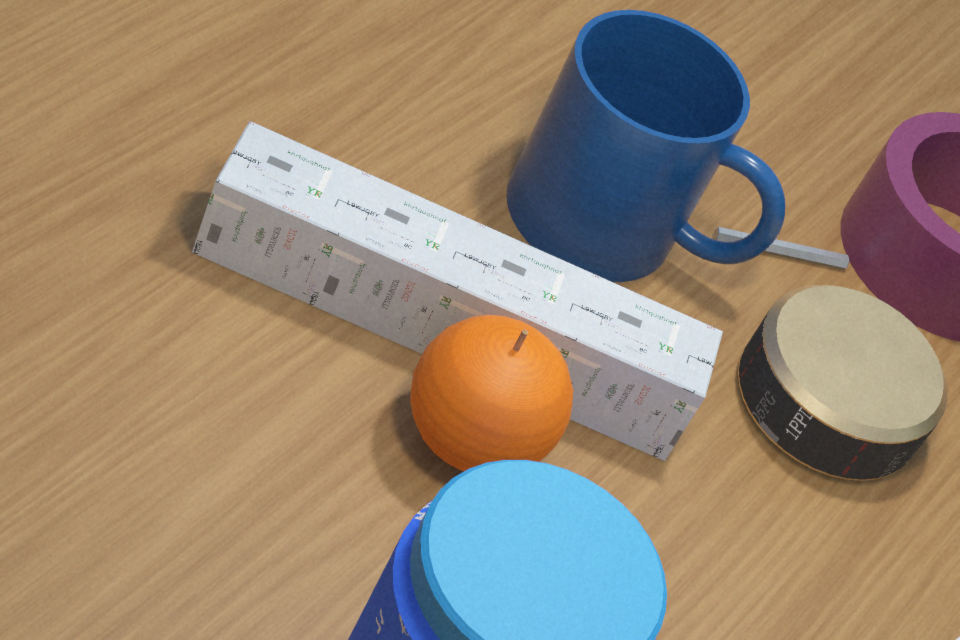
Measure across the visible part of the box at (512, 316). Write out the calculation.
True span ≈ 21.0 cm
Opposite edges: (215, 184), (702, 400)
Apparent span = √((702 - 215)² + (400 - 184)²) = 533 px
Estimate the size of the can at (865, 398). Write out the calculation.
True span ≈ 8.3 cm
Opposite edges: (759, 327), (926, 438)
Apparent span = √((926 - 759)² + (438 - 327)²) = 201 px
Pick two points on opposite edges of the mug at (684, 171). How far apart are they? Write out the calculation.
True span ≈ 11.1 cm
Opposite edges: (545, 105), (783, 218)
Apparent span = √((783 - 545)² + (218 - 105)²) = 263 px
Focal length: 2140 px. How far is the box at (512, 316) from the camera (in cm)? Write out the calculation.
Distance = focal length × true span / apparent span = 2140 × 21.0 / 533 = 84.3 cm
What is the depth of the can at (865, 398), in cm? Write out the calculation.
Distance = focal length × true span / apparent span = 2140 × 8.3 / 201 = 88.4 cm
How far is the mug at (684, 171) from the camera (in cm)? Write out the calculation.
Distance = focal length × true span / apparent span = 2140 × 11.1 / 263 = 90.3 cm
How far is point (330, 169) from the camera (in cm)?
86.0
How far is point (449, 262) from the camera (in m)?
0.848
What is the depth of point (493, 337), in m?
0.811
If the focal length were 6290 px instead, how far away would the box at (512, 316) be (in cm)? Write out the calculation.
Distance = focal length × true span / apparent span = 6290 × 21.0 / 533 = 247.8 cm
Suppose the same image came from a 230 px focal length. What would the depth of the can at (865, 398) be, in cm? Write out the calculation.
Distance = focal length × true span / apparent span = 230 × 8.3 / 201 = 9.5 cm
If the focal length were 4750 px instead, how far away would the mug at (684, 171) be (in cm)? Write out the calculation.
Distance = focal length × true span / apparent span = 4750 × 11.1 / 263 = 200.5 cm
